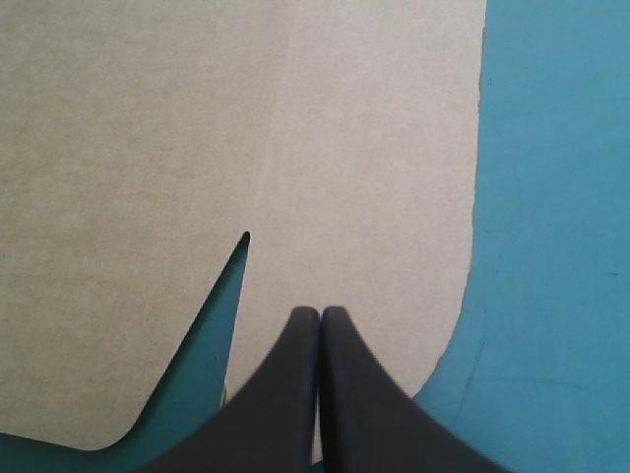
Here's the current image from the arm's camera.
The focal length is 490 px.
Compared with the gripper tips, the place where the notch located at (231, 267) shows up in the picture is higher.
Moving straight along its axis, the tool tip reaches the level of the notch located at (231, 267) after 8.0 cm.
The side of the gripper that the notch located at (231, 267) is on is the left.
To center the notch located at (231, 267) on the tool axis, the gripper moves 3.6 cm to the left and 2.0 cm down.
